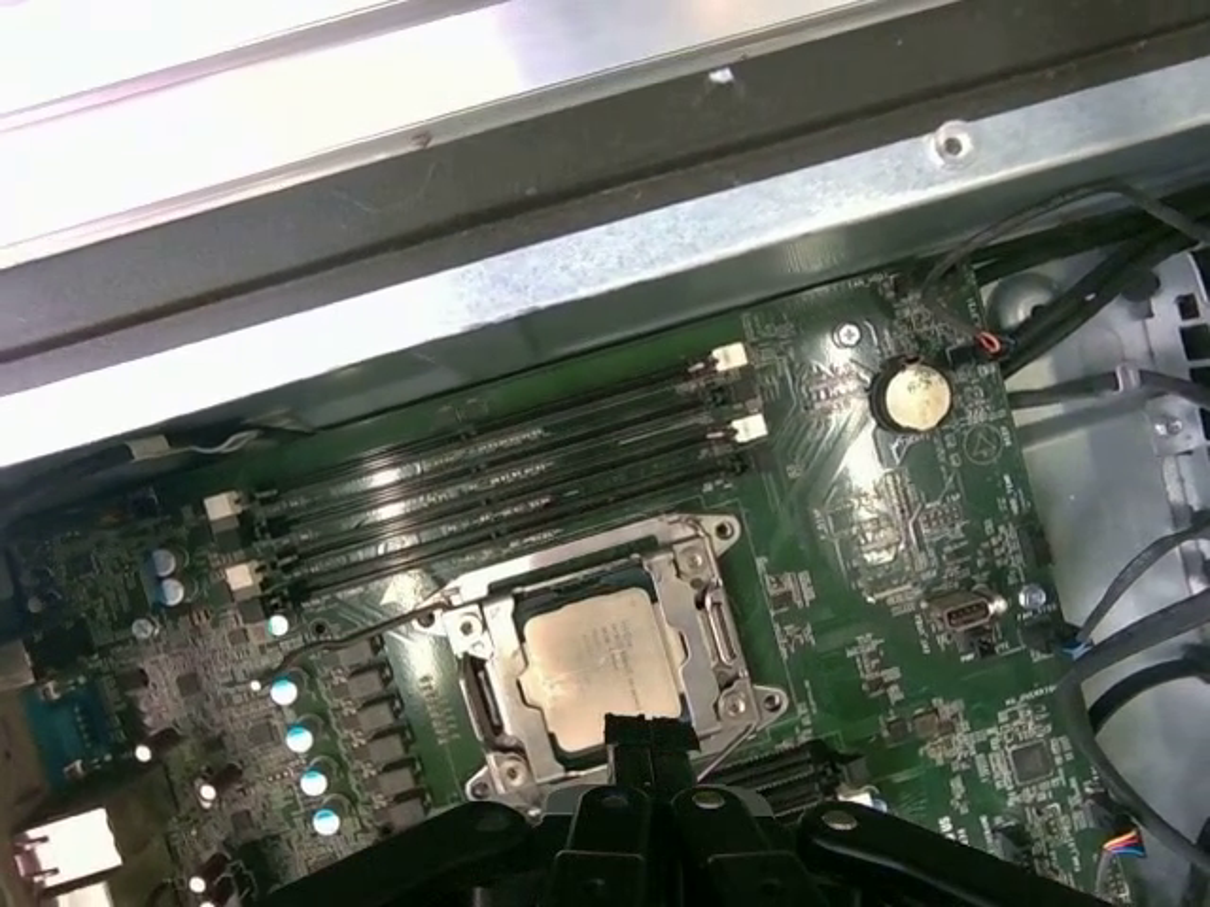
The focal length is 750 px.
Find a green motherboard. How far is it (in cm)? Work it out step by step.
Location: (880, 581)
Edges: (51, 777), (1046, 568)
Size in pixels = √((1046 - 51)² + (777 - 568)²) = 1017 px
Physical size ≈ 30.8 cm
Distance = focal length · physical size / size in pixels = 750 · 30.8 / 1017 = 22.7 cm
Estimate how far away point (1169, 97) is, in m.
0.079
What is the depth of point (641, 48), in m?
0.251
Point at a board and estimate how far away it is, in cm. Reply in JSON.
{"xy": [872, 520], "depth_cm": 23.3}
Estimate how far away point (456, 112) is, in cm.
25.1
